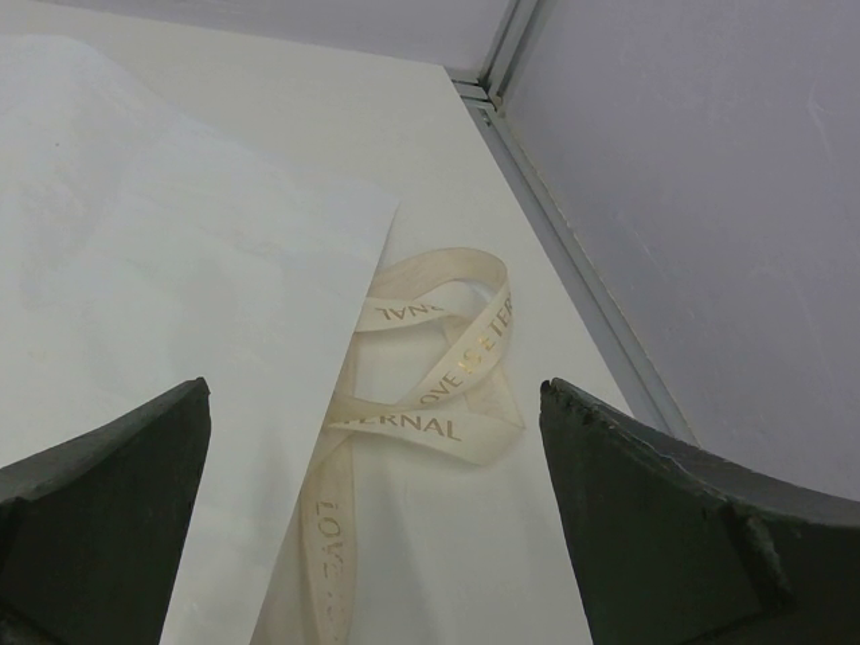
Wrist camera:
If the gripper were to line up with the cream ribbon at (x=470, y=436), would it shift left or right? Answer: right
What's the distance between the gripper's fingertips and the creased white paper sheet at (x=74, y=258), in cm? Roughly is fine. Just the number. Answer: 20
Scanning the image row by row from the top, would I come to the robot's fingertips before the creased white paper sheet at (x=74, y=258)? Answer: no
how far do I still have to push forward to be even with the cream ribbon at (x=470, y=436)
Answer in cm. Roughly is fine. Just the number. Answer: 4
